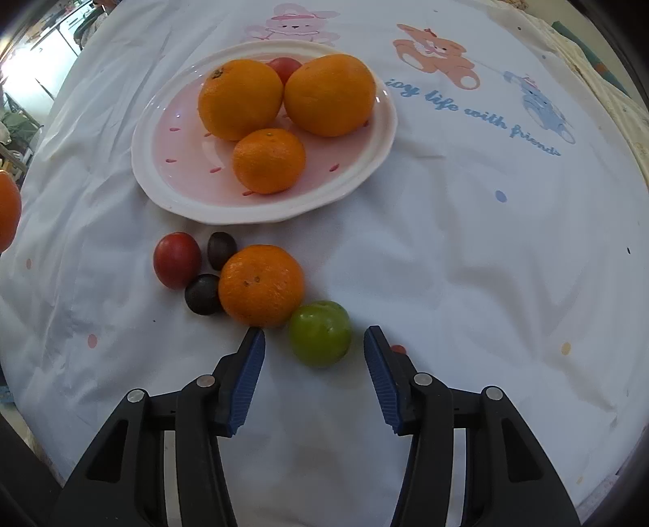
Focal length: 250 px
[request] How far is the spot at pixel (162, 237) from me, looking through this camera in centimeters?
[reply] The depth is 13.9 cm.
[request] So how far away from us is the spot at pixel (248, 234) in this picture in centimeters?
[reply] Maybe 14.0 cm.
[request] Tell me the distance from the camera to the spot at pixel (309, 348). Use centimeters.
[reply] Depth: 10.8 cm.
